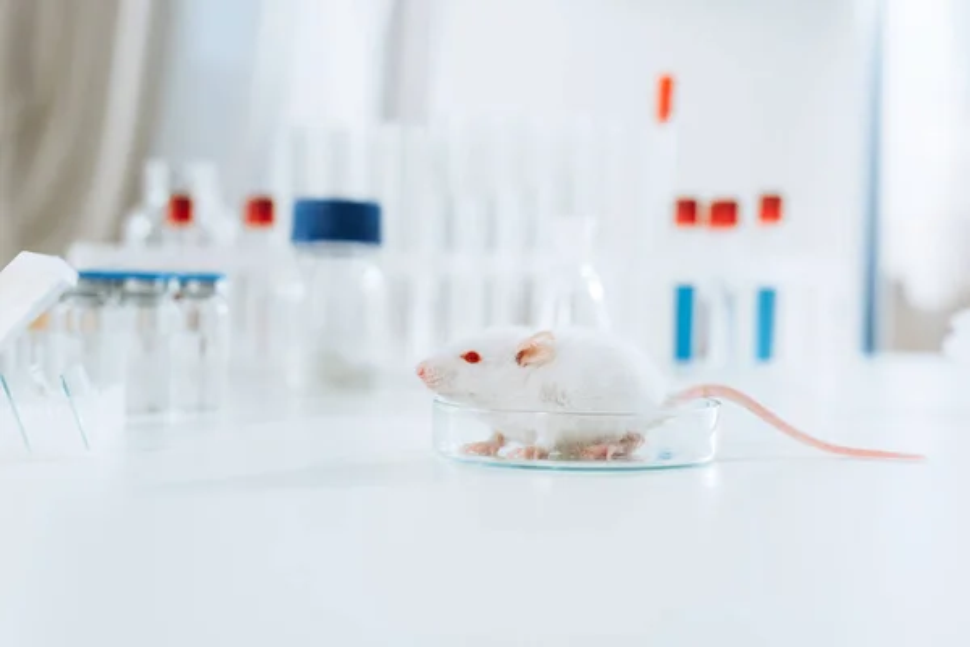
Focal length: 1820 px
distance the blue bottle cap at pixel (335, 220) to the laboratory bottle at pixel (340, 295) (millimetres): 82
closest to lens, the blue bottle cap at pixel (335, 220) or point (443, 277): blue bottle cap at pixel (335, 220)
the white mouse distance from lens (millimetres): 658
